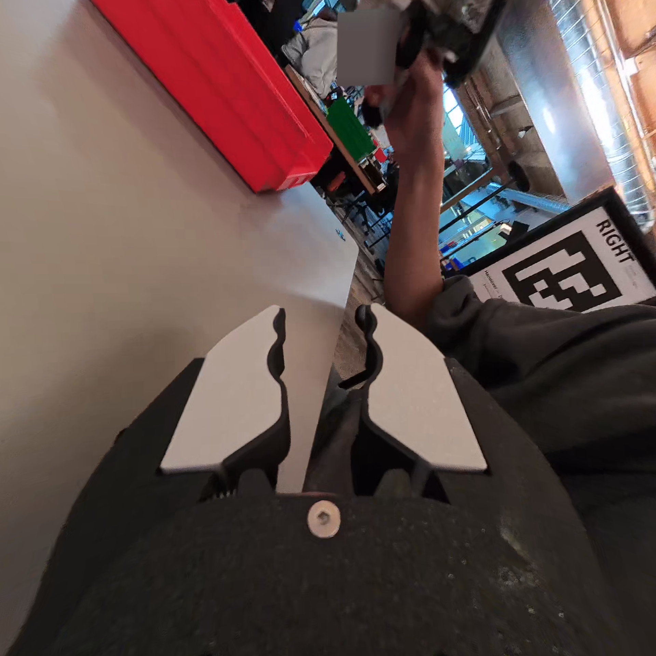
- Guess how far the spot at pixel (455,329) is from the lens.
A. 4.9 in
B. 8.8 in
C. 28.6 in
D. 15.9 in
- D. 15.9 in
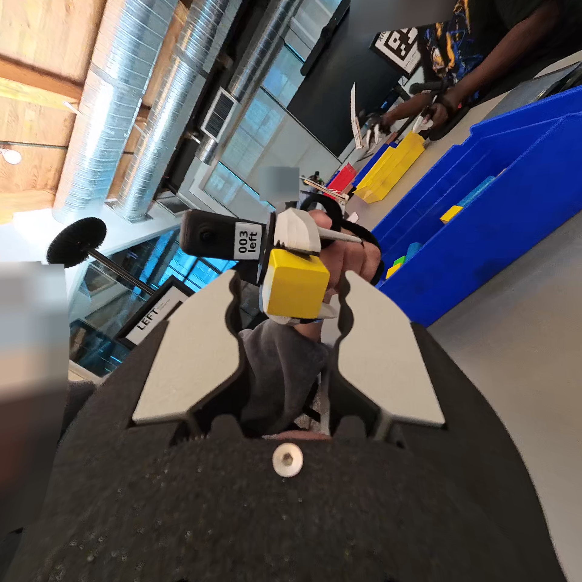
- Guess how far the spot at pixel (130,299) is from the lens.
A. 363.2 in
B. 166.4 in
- B. 166.4 in
